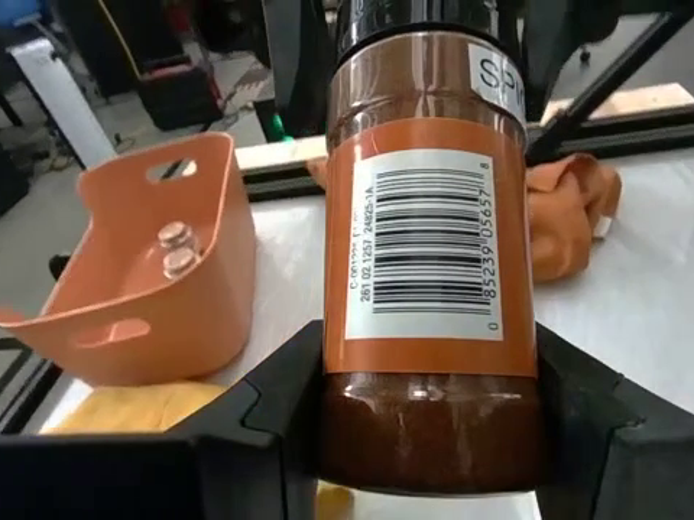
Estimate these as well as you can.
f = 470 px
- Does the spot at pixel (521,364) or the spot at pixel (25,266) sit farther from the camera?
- The spot at pixel (25,266)
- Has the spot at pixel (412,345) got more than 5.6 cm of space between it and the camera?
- Yes
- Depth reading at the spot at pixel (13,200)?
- 318.7 cm
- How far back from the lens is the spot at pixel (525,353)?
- 7.8 cm
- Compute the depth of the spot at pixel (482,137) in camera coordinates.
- 8.6 cm
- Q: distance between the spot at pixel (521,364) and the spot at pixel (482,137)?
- 4.2 cm
